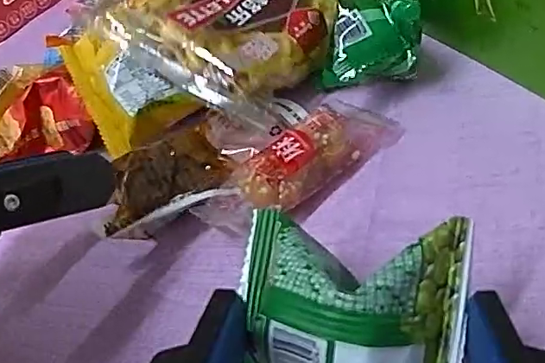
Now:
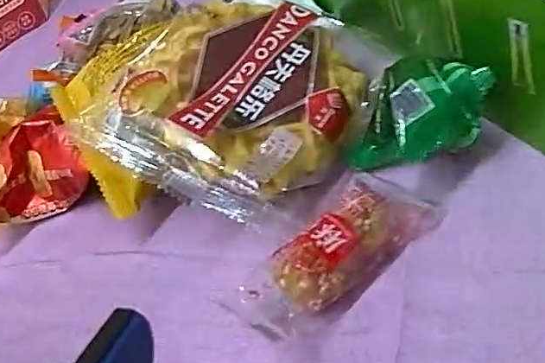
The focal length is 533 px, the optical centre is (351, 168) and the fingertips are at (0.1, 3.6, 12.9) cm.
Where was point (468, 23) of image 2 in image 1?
out of view
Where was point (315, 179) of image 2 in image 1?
[287, 83]
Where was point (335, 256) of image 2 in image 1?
[293, 165]
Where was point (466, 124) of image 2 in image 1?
[404, 49]
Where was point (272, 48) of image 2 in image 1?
out of view
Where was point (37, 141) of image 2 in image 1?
[48, 96]
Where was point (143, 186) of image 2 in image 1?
[137, 124]
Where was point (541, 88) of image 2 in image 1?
[501, 15]
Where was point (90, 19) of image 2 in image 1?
out of view
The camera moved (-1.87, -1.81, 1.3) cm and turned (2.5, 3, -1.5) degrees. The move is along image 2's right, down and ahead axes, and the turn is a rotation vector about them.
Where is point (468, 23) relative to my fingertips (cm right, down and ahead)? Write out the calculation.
Same point in image 1: out of view, so can't triangulate
Depth: about 18.3 cm
Right of the camera: about 4.2 cm
Down from the camera: about -5.2 cm
From the fingertips = (right, down, depth) - fingertips = (4.2, -5.2, 18.3) - (0.1, 3.6, 12.9) = (4.1, -8.8, 5.4) cm
If I closed now, would that point be between the fingertips? no
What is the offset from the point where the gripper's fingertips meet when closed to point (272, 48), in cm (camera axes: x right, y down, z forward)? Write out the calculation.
Same point in image 1: out of view, so can't triangulate
Depth: about 20.5 cm
Right of the camera = (x - centre x) * depth / focal length = (272 - 351) * 20.5 / 533 = -3.0 cm
Down from the camera = (y - centre y) * depth / focal length = (48 - 168) * 20.5 / 533 = -4.6 cm
From the fingertips = (right, down, depth) - fingertips = (-3.0, -4.6, 20.5) - (0.1, 3.6, 12.9) = (-3.1, -8.2, 7.6) cm
If I closed now, would that point be between the fingertips? no
